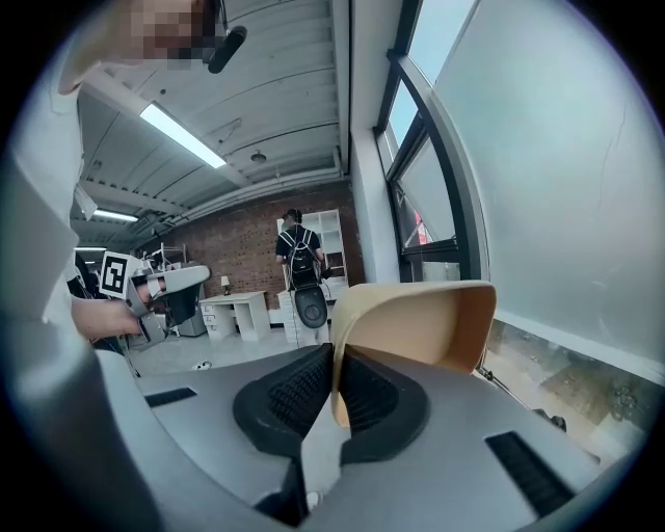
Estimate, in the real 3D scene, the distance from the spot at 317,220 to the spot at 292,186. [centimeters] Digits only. 81.9
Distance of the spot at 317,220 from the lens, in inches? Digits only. 94.4
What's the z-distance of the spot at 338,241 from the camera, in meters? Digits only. 2.426
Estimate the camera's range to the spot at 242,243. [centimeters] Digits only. 266.7
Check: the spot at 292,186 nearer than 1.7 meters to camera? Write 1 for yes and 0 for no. 0
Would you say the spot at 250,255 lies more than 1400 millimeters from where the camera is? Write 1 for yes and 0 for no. 1
